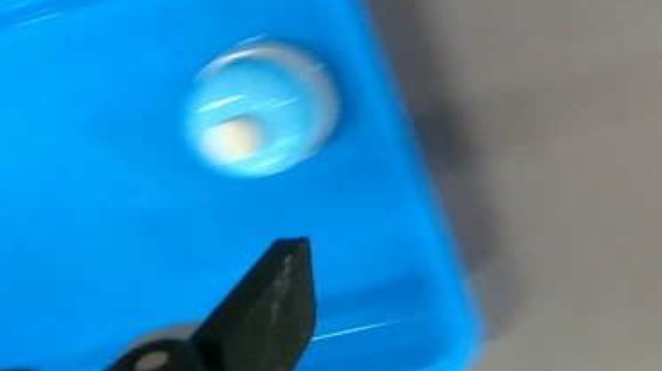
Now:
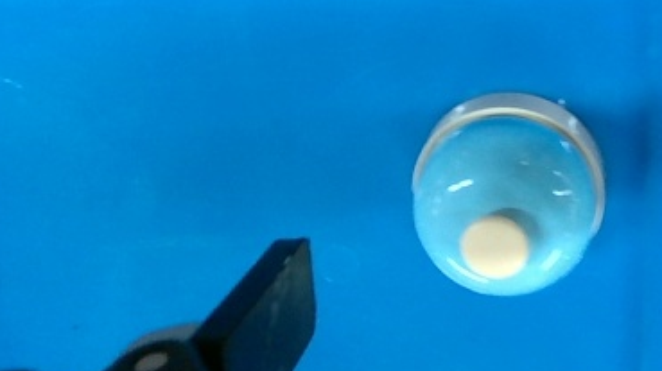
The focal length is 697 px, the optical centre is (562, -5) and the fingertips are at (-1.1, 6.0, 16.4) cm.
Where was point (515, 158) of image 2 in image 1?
[246, 84]
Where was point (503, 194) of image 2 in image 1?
[238, 106]
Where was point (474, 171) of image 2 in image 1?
[219, 97]
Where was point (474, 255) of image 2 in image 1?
[227, 148]
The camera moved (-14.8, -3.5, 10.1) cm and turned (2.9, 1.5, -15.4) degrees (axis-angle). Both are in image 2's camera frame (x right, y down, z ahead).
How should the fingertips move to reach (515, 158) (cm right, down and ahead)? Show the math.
Same point in image 1: (246, 84)
Lens distortion: small
Corrected for the turn = (246, 84) rotated by (-2.9, -1.5, 15.4) degrees = (205, 30)
Shift in x = 205 − 515 = -310 px
Pixels from centre = 205 − 562 = -357 px
Depth = (focal length × move right − pixels from centre × move ahead) ÷ shift = (697 × (-14.8) − (-357) × 10.1) ÷ (-310) = (-10315.6 − (-3605.7)) ÷ (-310) = -6709.9 ÷ (-310) = 21.6 cm
Right of the camera = (x − centre x) × depth ÷ focal length = (515 − 562) × 21.6 ÷ 697 = -1.5 cm
Down from the camera = (y − centre y) × depth ÷ focal length = (158 − (-5)) × 21.6 ÷ 697 = 5.1 cm
Offset = (right, down, depth) − fingertips = (-1.5, 5.1, 21.6) − (-1.1, 6.0, 16.4) = (-0.4, -0.9, 5.2) cm
Between the fingers? no
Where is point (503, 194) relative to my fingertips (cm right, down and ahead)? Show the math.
Same point in image 1: (238, 106)
Lens distortion: small
Corrected for the turn = (238, 106) rotated by (-2.9, -1.5, 15.4) degrees = (191, 49)
Shift in x = 191 − 503 = -312 px
Pixels from centre = 191 − 562 = -371 px
Depth = (focal length × move right − pixels from centre × move ahead) ÷ shift = (697 × (-14.8) − (-371) × 10.1) ÷ (-312) = (-10315.6 − (-3747.1)) ÷ (-312) = -6568.5 ÷ (-312) = 21.1 cm
Right of the camera = (x − centre x) × depth ÷ focal length = (503 − 562) × 21.1 ÷ 697 = -1.8 cm
Down from the camera = (y − centre y) × depth ÷ focal length = (194 − (-5)) × 21.1 ÷ 697 = 6.0 cm
Offset = (right, down, depth) − fingertips = (-1.8, 6.0, 21.1) − (-1.1, 6.0, 16.4) = (-0.7, 0.0, 4.7) cm
Between the fingers? no
